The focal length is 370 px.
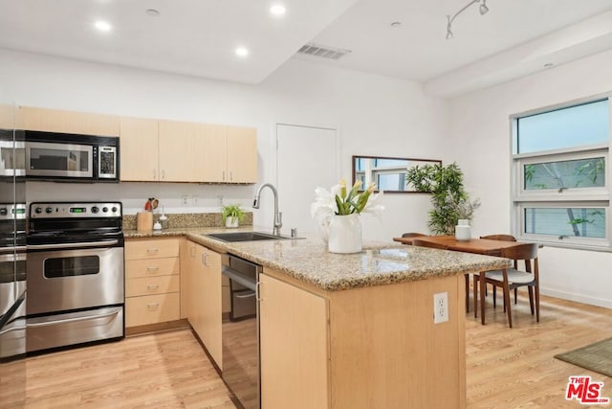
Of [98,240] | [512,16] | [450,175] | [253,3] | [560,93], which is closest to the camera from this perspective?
[253,3]

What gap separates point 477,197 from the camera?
543cm

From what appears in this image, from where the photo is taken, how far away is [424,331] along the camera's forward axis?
1.43 m

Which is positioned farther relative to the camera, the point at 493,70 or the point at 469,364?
the point at 493,70

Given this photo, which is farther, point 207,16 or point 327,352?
point 207,16

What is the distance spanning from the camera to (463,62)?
192 inches

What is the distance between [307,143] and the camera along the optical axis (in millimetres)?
4723

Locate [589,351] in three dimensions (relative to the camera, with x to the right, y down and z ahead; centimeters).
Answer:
(215, 111, 284)

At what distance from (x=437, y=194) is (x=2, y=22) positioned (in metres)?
5.09

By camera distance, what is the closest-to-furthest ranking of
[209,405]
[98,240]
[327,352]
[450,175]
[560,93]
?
[327,352]
[209,405]
[98,240]
[560,93]
[450,175]

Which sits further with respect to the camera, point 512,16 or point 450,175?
point 450,175

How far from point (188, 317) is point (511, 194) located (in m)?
4.28

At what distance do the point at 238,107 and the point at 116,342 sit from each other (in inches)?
106

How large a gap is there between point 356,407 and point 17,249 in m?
1.67

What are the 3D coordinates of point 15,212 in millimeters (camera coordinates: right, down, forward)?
(-1327, 35, 1709)

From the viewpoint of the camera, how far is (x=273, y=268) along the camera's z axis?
1.58 meters

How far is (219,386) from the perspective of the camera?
7.88 feet

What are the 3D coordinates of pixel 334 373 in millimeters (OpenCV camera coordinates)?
(93, 553, 1229)

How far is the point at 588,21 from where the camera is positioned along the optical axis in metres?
3.70

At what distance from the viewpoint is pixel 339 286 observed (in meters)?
1.21

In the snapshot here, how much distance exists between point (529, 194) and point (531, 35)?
193cm

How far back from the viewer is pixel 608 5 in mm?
3463

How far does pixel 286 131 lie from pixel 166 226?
1786 millimetres
